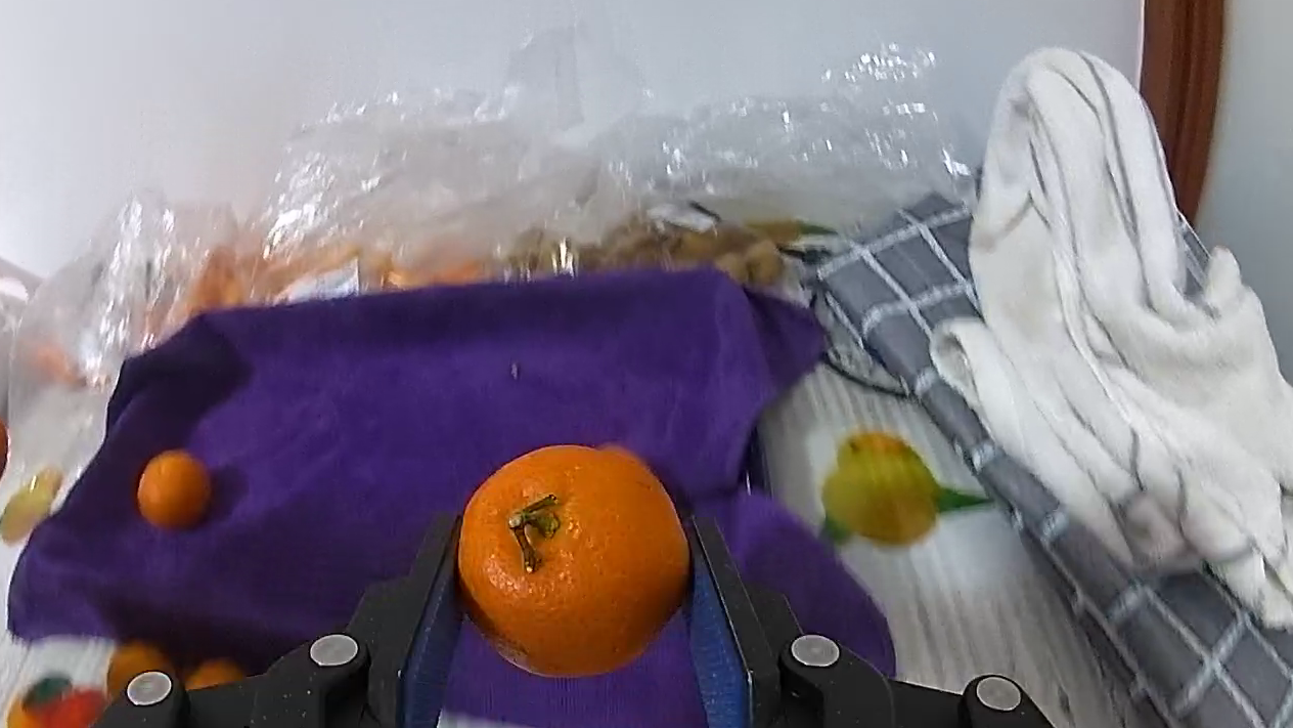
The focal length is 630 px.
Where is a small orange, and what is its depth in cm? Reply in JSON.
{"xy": [174, 488], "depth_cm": 25.1}
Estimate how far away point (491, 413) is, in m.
0.30
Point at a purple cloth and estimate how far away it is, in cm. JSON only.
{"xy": [407, 410], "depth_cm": 31.2}
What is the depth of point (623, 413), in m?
0.29
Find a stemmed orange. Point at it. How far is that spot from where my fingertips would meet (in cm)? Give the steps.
Where the fingertips would meet: at (579, 545), depth ≈ 12.9 cm
Stemmed orange: at (573, 575), depth ≈ 9.5 cm
Forward = object depth - fingertip depth = 9.5 - 12.9 = -3.4 cm
Right of the fingertips ≈ -0.1 cm
Down from the fingertips ≈ -0.5 cm
Distance = √(forward² + right² + down²) = √((-3.4)² + (-0.1)² + (-0.5)²) = 3.4 cm
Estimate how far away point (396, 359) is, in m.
0.34
